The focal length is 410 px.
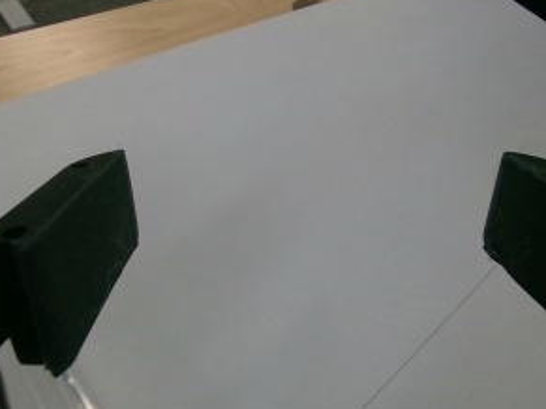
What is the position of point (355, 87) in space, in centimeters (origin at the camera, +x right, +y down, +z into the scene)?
(7.4, -10.5, 36.3)

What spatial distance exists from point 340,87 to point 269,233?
16.8cm

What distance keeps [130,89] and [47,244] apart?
27.7cm

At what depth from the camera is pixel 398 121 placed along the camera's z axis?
347mm

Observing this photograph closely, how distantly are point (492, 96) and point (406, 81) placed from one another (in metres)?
0.092

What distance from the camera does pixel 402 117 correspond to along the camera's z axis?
1.149ft

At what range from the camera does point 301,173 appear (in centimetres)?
29.6

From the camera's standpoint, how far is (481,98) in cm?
38.8

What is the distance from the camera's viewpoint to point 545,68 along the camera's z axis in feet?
1.453

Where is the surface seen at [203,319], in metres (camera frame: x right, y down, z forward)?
(-0.038, 0.063, 0.224)

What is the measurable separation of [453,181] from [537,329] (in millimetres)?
121

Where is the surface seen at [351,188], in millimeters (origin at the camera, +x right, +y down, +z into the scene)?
(58, -11, 295)

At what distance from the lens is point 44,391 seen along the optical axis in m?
0.193

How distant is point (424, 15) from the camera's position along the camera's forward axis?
46.2 centimetres

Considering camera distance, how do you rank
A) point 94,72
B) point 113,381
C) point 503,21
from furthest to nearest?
point 503,21, point 94,72, point 113,381

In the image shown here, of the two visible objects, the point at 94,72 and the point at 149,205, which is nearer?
the point at 149,205

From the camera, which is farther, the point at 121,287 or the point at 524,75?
the point at 524,75

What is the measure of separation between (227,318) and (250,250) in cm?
4.5

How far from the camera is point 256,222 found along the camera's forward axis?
0.266 m

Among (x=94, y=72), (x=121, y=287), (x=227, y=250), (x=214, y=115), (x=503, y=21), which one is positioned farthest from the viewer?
(x=503, y=21)

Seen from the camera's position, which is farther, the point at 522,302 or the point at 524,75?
the point at 524,75

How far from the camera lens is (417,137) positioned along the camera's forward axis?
0.339 meters
